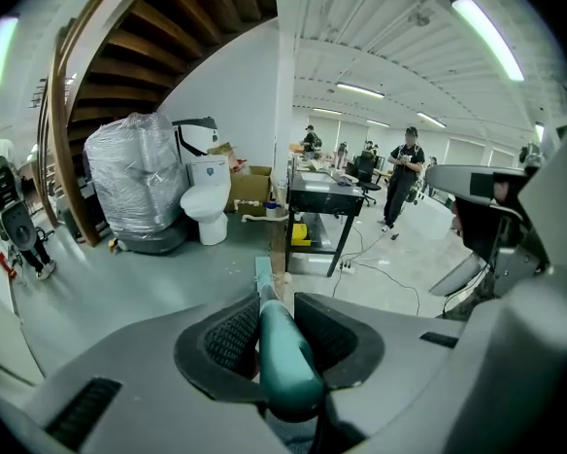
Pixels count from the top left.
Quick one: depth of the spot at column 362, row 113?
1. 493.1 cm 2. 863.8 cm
1
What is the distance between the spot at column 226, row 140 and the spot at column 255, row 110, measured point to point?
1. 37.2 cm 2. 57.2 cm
2
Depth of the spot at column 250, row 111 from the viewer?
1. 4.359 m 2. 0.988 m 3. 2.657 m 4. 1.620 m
4
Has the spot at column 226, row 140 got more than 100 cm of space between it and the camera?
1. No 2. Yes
2
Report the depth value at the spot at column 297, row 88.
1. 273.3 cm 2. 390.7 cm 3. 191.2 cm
2
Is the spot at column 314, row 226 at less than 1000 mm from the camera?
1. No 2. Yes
1
